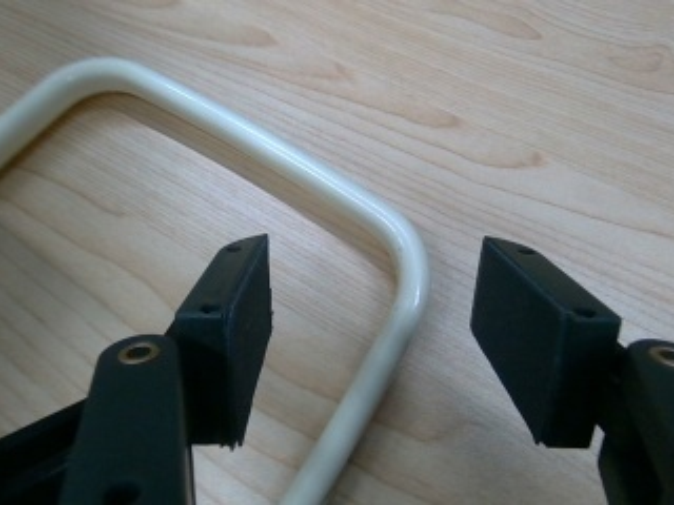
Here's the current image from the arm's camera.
What is the distance between the camera and the spot at (x=114, y=272), in inches? -> Maybe 6.0 in.
How far is the spot at (x=283, y=236) away from the spot at (x=439, y=287), in inches? -> That's roughly 2.2 in.
Depth estimate for the spot at (x=283, y=236), please. Measure in inches. -> About 6.2 in from the camera.
Please tell me whether the spot at (x=87, y=190) or the spot at (x=565, y=478) is farther from the camera. -> The spot at (x=87, y=190) is deeper.
Does the spot at (x=439, y=291) fall at a range of less than 4 in from the camera? -> no
